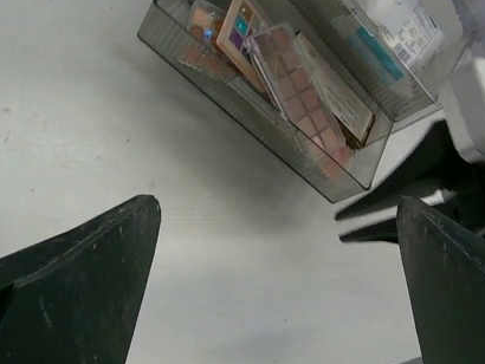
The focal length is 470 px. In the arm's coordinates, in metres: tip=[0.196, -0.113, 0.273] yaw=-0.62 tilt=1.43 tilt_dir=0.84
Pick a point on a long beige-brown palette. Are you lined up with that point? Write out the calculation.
Long beige-brown palette: at (314, 103)
Spot straight below the gripper: (69, 315)
Offset right in the picture ≈ 0.155 m
Offset up in the picture ≈ 0.198 m
Picture right, in the arm's axes = (cos(yaw), sin(yaw)) = (cos(-0.62), sin(-0.62)) = (0.814, -0.581)
Picture up, in the arm's axes = (-sin(yaw), cos(yaw)) = (0.581, 0.814)
Move = offset right × picture right + offset up × picture up = 0.155 × (0.814, -0.581) + 0.198 × (0.581, 0.814) = (0.241, 0.071) m
Target = tip + move = (0.196, -0.113) + (0.241, 0.071) = (0.437, -0.042) m
Length of the move = √(0.241² + 0.071²) = 0.251 m
Lined up (within 0.02 m)? 0.251 ≥ 0.02, so no
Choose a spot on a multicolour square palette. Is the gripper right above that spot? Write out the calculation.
Multicolour square palette: at (240, 25)
Spot straight below the gripper: (69, 315)
Offset right in the picture ≈ 0.071 m
Offset up in the picture ≈ 0.251 m
Picture right, in the arm's axes = (cos(yaw), sin(yaw)) = (cos(-0.62), sin(-0.62)) = (0.814, -0.581)
Picture up, in the arm's axes = (-sin(yaw), cos(yaw)) = (0.581, 0.814)
Move = offset right × picture right + offset up × picture up = 0.071 × (0.814, -0.581) + 0.251 × (0.581, 0.814) = (0.204, 0.163) m
Target = tip + move = (0.196, -0.113) + (0.204, 0.163) = (0.400, 0.050) m
Length of the move = √(0.204² + 0.163²) = 0.261 m
Lined up (within 0.02 m)? 0.261 ≥ 0.02, so no
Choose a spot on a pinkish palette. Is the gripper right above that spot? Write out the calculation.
Pinkish palette: at (205, 33)
Spot straight below the gripper: (69, 315)
Offset right in the picture ≈ 0.039 m
Offset up in the picture ≈ 0.223 m
Picture right, in the arm's axes = (cos(yaw), sin(yaw)) = (cos(-0.62), sin(-0.62)) = (0.814, -0.581)
Picture up, in the arm's axes = (-sin(yaw), cos(yaw)) = (0.581, 0.814)
Move = offset right × picture right + offset up × picture up = 0.039 × (0.814, -0.581) + 0.223 × (0.581, 0.814) = (0.161, 0.159) m
Target = tip + move = (0.196, -0.113) + (0.161, 0.159) = (0.357, 0.046) m
Length of the move = √(0.161² + 0.159²) = 0.226 m
Lined up (within 0.02 m)? 0.226 ≥ 0.02, so no
